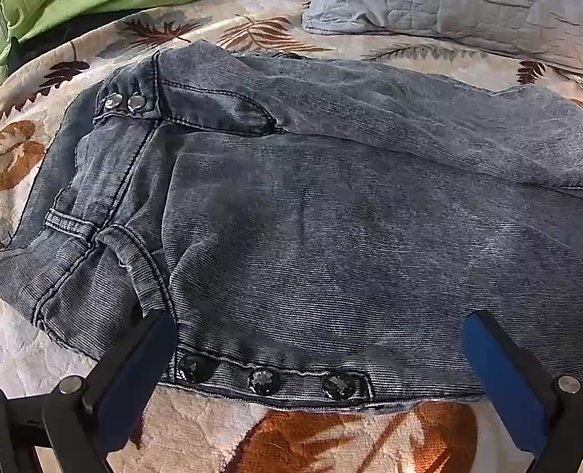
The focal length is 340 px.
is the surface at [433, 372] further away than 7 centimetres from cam yes
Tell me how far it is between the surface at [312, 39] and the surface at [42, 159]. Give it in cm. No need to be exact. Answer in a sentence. A string stretched from the surface at [312, 39] to the surface at [42, 159] would measure 36 centimetres.
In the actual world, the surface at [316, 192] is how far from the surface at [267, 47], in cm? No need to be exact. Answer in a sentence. Measured in 3D, the distance from the surface at [316, 192] to the surface at [267, 47] is 27 centimetres.
